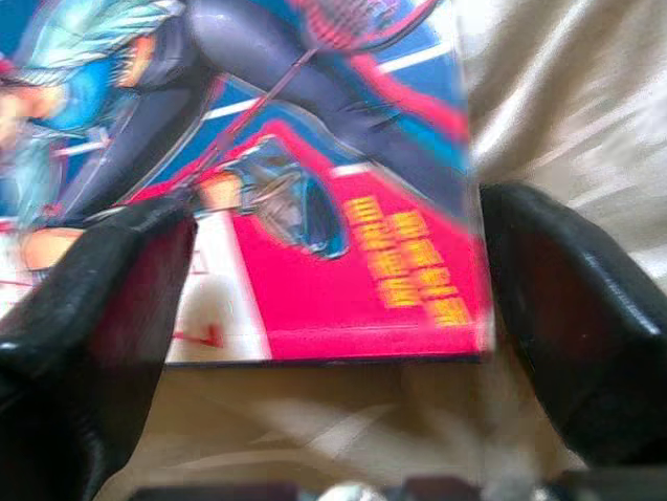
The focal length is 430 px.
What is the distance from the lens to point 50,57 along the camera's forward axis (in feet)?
0.487

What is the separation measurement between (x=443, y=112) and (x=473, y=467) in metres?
0.085

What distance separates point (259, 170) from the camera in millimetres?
112

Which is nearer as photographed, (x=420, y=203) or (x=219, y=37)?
(x=420, y=203)

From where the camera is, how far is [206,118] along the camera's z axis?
121 mm

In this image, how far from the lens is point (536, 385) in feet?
0.268

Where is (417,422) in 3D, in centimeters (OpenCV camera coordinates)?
(2.0, 4.2, 10.2)

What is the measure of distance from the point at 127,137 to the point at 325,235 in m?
0.075

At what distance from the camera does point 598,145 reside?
9.9cm

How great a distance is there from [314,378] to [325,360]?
13 mm

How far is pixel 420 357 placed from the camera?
8.9 cm

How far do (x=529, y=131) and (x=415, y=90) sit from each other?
30 mm

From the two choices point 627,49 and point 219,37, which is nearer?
point 627,49

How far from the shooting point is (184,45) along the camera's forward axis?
128 millimetres

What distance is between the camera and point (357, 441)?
10.6cm

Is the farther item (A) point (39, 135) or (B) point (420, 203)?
(A) point (39, 135)

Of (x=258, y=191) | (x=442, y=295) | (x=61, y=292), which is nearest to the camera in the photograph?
(x=61, y=292)

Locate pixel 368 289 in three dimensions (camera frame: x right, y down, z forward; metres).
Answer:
(0.008, 0.009, 0.095)

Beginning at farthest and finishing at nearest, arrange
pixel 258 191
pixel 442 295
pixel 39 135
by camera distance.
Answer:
pixel 39 135, pixel 258 191, pixel 442 295

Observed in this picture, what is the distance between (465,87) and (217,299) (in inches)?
3.28

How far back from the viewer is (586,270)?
64 mm

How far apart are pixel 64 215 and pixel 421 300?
0.115 meters

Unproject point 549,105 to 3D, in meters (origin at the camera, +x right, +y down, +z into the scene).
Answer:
(0.053, -0.036, 0.102)
